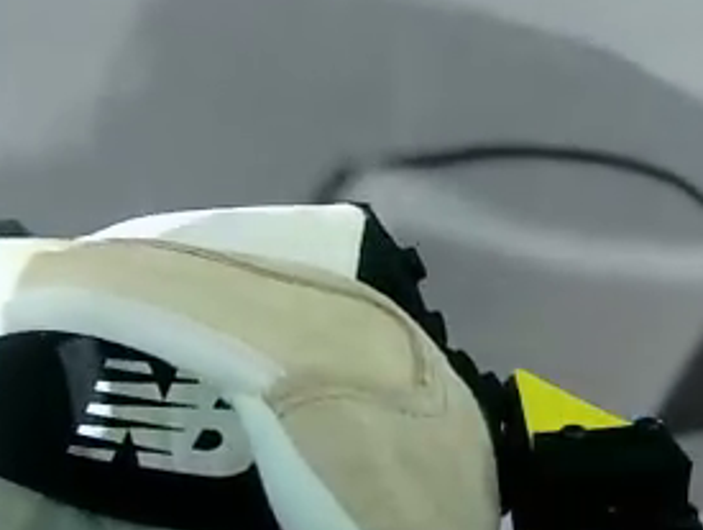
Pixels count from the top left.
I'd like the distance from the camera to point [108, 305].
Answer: It's about 8cm away.
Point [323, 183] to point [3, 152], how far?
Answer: Around 16cm, point to point.
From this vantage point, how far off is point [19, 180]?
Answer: Roughly 22cm.
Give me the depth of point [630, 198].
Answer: About 28cm.
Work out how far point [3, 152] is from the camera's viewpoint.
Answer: Point [3, 152] sits about 22cm away.
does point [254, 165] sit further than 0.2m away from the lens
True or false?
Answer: true
